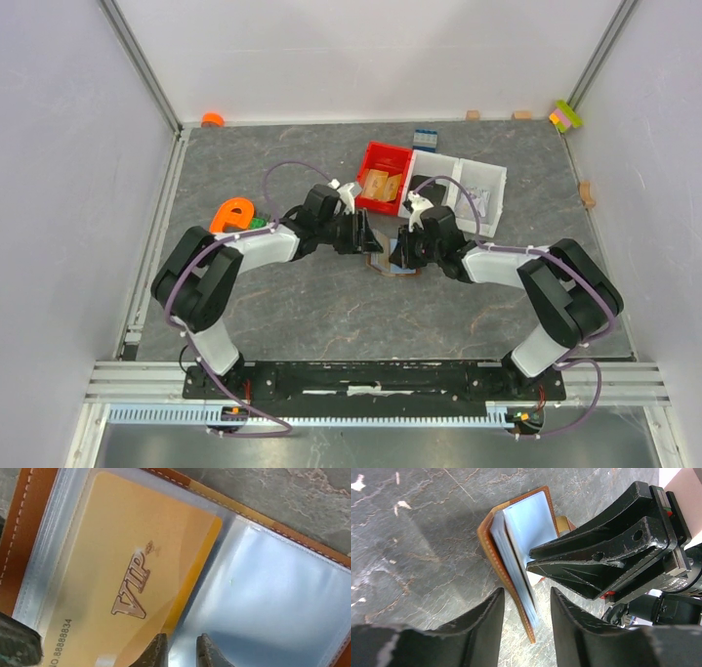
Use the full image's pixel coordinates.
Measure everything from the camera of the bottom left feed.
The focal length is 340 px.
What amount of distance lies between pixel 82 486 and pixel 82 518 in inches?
0.41

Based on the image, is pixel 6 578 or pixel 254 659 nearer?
pixel 6 578

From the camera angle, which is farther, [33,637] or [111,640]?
[111,640]

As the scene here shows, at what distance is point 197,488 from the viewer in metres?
0.15

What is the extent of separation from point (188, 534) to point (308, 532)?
0.05m

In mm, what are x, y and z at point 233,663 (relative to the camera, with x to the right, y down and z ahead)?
(26, 43, 147)

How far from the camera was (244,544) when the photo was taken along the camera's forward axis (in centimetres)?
14.5

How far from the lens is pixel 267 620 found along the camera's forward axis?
0.14 metres

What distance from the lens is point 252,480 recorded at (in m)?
0.15

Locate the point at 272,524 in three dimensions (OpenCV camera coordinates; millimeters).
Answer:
(41, -18, 142)

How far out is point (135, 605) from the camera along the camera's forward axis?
0.457 ft

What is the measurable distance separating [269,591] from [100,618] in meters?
0.07

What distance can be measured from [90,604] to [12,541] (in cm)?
3.5

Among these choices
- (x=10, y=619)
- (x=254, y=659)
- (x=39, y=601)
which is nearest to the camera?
(x=10, y=619)

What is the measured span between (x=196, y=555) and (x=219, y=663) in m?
0.06

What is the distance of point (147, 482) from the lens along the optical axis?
0.12m

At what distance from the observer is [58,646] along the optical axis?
131 mm

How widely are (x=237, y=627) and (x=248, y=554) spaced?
32 millimetres

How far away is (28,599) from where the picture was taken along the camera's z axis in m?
0.12

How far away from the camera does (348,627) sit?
0.13 m

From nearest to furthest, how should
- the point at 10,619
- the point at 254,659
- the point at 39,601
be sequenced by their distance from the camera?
the point at 10,619
the point at 39,601
the point at 254,659

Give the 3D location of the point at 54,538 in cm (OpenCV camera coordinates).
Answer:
(-4.1, -0.9, 11.6)
